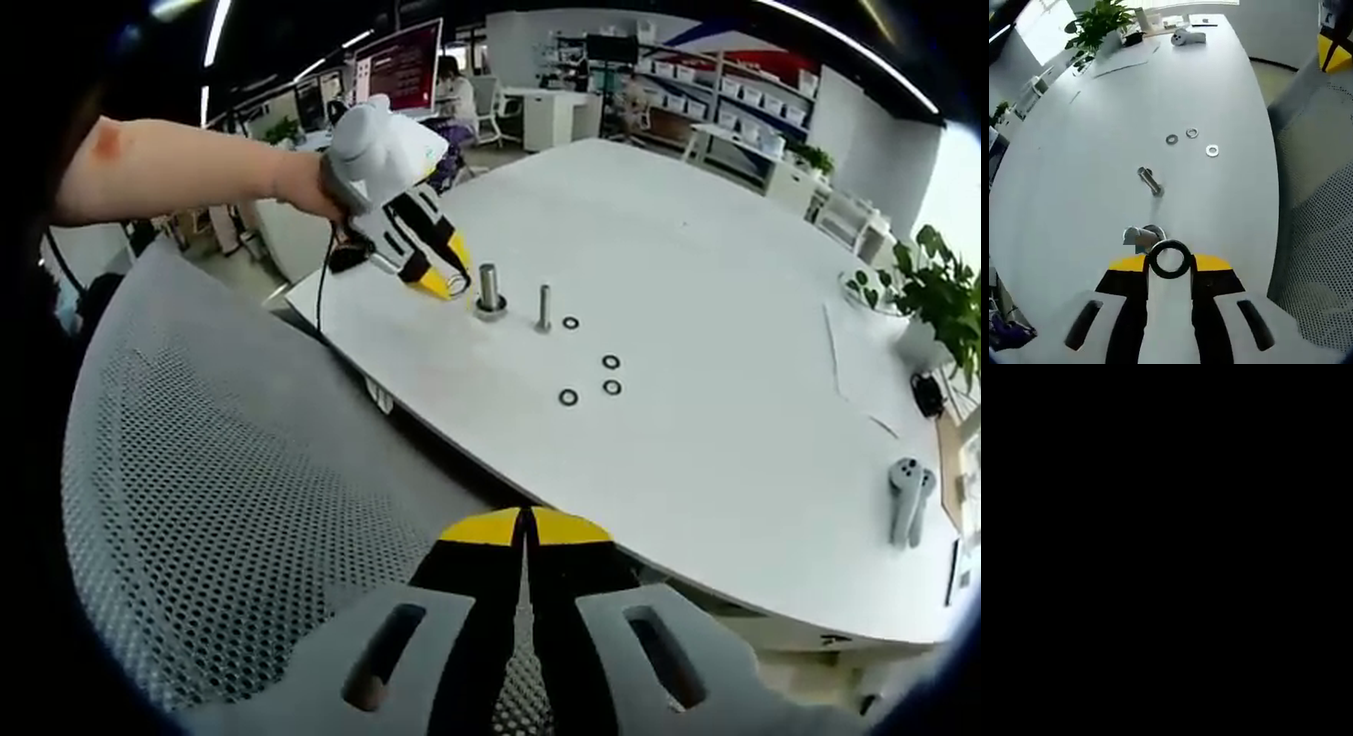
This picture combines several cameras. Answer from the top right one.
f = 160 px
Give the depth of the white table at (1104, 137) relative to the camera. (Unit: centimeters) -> 29.4 centimeters.
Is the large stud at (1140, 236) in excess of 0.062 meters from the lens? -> Yes.
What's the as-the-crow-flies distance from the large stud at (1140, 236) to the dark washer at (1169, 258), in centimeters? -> 6.8 centimeters.
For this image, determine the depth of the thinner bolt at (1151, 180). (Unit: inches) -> 7.2 inches.
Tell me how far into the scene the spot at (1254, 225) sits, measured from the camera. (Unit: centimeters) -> 17.2 centimeters.
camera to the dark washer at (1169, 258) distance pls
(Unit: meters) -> 0.179 meters.
